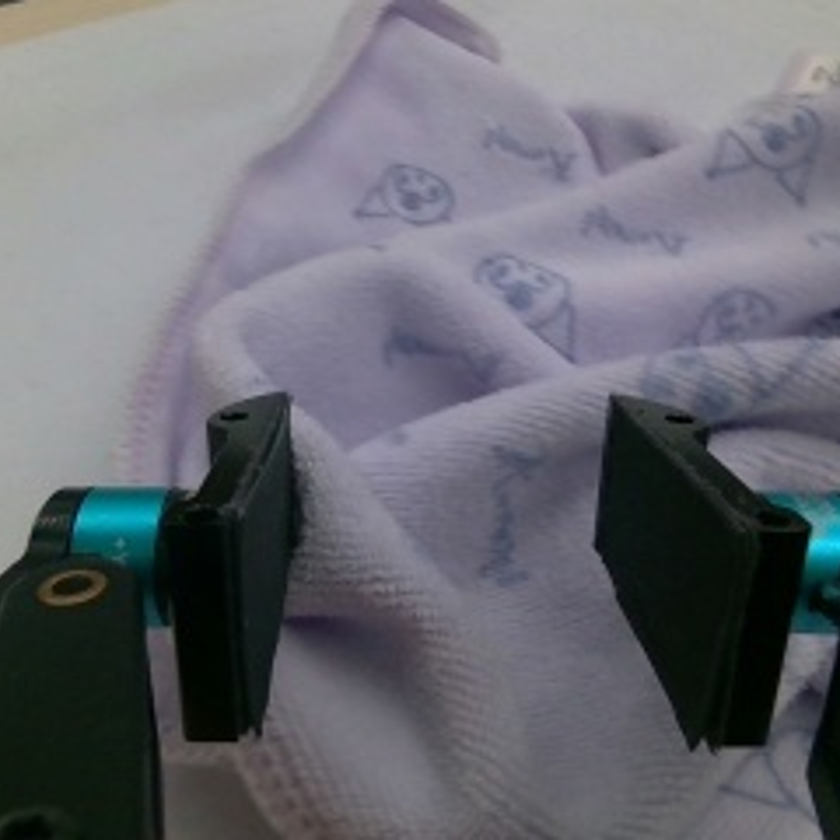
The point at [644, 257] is 24 mm above the table.
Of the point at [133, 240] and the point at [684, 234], the point at [684, 234] is higher.
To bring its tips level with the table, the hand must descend 43 mm.
